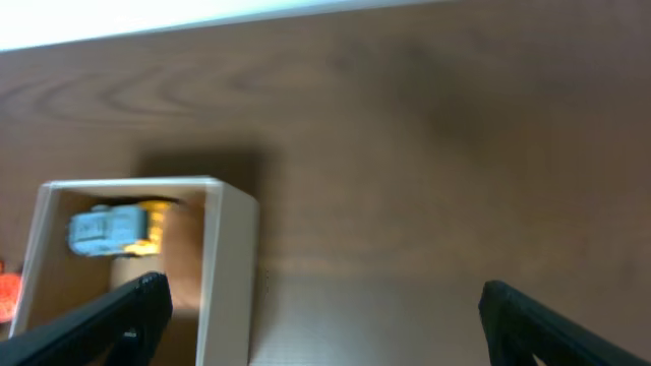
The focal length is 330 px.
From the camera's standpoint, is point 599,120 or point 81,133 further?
point 81,133

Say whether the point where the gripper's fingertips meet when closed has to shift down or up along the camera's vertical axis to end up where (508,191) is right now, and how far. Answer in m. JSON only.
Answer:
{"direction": "up", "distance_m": 0.024}

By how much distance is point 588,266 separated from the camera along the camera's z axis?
0.316m

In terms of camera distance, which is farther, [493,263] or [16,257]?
[16,257]

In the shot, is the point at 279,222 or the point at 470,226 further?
the point at 279,222

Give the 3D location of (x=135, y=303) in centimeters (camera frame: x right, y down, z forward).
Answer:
(-4.6, 3.0, 8.1)

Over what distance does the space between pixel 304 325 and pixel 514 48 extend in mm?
393

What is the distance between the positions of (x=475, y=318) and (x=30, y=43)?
0.714 m

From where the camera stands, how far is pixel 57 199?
33.5 cm

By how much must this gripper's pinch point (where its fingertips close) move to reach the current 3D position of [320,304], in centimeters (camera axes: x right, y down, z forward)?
(-0.2, 9.7, 25.9)

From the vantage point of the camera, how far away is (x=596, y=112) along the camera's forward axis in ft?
1.136

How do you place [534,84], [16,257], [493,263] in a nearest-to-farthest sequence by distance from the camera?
[493,263] < [534,84] < [16,257]

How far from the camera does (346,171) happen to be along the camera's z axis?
0.382 meters

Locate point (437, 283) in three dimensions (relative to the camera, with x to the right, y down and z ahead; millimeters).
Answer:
(118, 104, 337)

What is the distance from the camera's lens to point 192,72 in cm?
45.3

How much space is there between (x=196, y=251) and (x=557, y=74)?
422mm

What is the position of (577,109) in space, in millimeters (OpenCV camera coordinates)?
(273, -78, 350)

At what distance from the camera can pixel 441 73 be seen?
0.387 meters

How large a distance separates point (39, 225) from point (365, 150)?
342 mm

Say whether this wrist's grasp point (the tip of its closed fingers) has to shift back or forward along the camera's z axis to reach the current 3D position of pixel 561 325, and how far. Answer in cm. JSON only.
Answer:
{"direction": "back", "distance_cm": 2.7}

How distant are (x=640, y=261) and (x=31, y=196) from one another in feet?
2.375

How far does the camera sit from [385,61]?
40.4 centimetres

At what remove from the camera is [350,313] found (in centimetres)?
34.6

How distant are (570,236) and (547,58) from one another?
19.9 cm

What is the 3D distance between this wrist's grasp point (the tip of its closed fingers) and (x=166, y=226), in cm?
26.3

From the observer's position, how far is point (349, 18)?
42.7 centimetres

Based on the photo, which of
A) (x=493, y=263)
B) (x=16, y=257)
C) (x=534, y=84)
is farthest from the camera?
(x=16, y=257)
